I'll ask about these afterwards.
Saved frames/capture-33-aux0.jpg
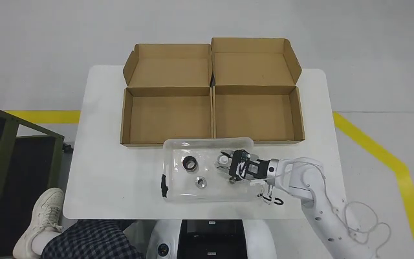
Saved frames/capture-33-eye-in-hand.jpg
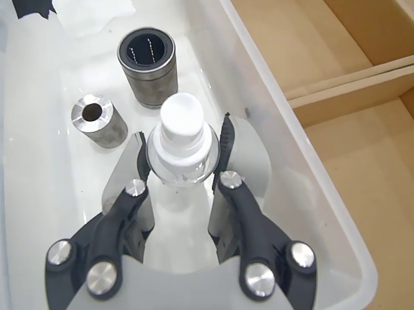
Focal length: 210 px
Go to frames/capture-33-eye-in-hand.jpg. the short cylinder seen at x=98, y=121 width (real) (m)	0.03
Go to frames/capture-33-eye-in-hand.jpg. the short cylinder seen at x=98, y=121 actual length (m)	0.06
